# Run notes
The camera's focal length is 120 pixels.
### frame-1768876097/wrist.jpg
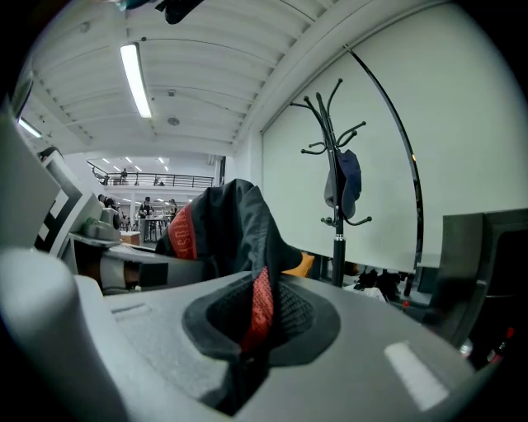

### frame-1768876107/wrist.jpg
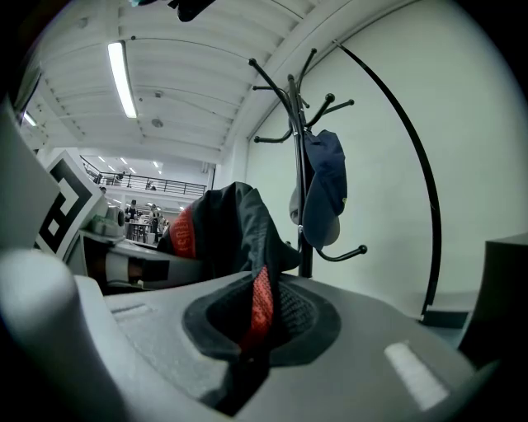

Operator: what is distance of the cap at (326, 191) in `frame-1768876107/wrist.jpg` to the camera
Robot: 0.2 m
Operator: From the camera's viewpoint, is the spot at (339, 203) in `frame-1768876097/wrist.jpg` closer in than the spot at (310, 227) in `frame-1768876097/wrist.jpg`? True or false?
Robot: true
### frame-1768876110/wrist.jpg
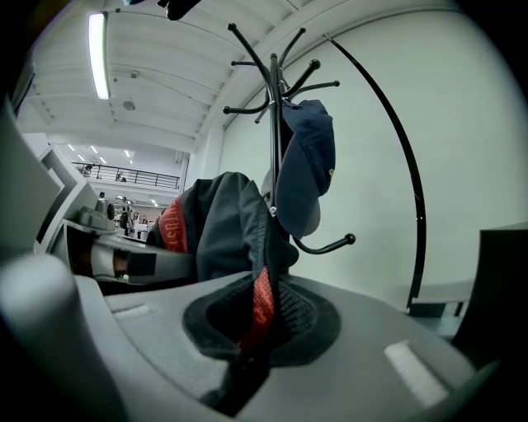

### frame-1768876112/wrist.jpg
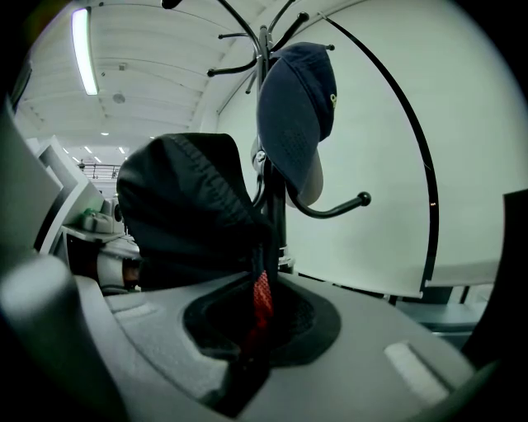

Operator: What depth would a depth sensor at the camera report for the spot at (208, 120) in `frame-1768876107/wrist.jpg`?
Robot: 1.8 m
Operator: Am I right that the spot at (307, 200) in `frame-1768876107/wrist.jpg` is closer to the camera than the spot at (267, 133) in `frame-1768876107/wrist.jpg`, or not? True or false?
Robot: true
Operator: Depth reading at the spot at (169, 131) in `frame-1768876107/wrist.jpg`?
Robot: 1.9 m
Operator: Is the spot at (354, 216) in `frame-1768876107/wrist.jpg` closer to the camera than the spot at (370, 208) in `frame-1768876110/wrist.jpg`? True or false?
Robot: false
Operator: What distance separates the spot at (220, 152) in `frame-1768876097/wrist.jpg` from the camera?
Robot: 2.8 m
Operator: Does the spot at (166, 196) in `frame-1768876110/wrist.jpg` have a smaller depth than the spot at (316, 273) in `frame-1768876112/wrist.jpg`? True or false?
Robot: false
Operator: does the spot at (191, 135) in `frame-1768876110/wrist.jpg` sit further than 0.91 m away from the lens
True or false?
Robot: true
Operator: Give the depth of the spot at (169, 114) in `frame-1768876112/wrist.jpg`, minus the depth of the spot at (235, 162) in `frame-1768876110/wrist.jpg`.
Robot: 0.4 m
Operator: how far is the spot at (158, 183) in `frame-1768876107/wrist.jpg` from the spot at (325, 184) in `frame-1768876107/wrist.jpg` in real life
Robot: 8.6 m
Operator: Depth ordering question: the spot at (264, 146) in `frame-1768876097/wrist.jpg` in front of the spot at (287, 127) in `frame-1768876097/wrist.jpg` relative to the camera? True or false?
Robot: false
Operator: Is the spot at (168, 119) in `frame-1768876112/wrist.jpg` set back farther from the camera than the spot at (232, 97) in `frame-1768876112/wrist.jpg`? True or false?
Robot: true
